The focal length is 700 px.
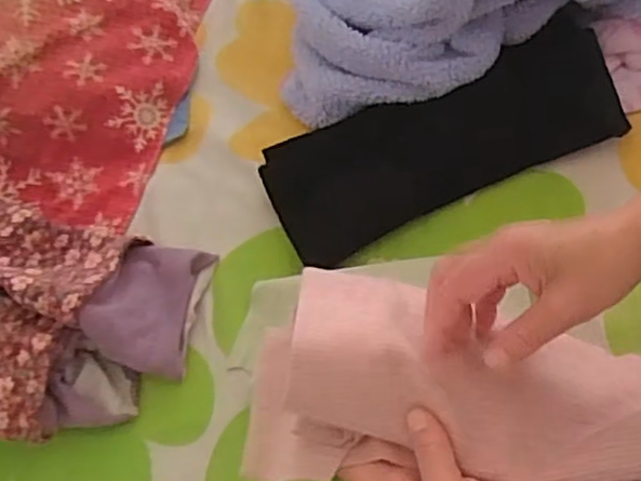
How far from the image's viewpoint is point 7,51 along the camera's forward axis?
2.455 ft

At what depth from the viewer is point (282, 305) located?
640mm

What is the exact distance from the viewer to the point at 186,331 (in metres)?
0.656

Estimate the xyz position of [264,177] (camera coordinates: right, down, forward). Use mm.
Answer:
(-49, -64, 703)

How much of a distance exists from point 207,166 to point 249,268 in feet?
0.416

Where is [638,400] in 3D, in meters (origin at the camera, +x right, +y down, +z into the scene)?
(0.200, 0.101, 0.416)

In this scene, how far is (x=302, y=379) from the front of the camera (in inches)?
15.44

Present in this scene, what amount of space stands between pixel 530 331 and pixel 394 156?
35.4 cm

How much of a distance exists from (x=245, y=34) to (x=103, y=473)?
0.470 metres

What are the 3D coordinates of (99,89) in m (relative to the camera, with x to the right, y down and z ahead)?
(-0.212, -0.156, 0.751)

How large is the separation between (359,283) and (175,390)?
0.250 metres

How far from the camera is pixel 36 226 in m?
0.706

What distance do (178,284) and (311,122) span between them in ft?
0.660

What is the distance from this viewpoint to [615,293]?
0.355 metres

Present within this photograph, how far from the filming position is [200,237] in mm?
693

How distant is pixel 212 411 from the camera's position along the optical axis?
0.623 meters

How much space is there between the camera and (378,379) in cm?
39.8
